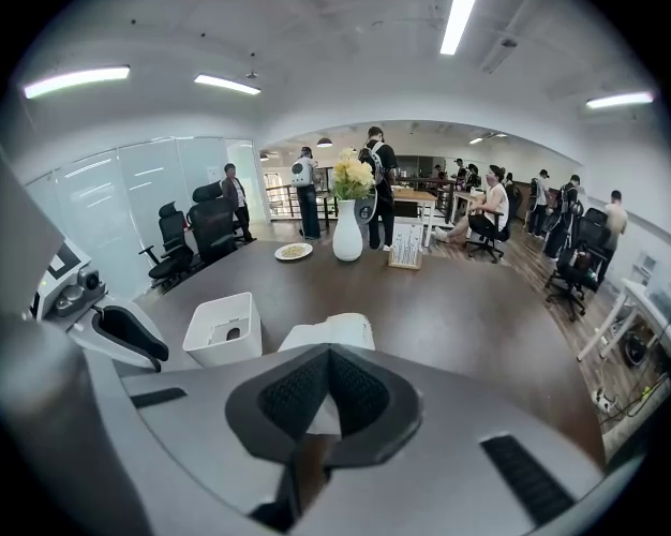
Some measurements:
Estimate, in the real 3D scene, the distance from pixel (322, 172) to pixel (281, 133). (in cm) ~192.3 centimeters
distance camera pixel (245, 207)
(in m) Somewhere near 2.816 meters.
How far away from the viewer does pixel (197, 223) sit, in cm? That's 118.8 centimeters.
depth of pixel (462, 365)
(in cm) 21.0 centimeters from the camera.
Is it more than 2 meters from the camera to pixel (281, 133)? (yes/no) Yes.
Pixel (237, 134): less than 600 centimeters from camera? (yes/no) Yes.
